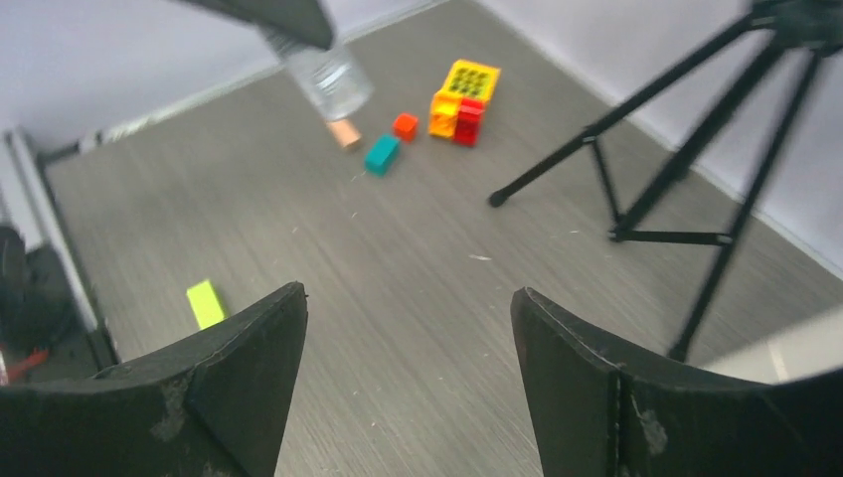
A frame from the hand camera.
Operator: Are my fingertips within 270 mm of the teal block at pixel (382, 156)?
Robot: No.
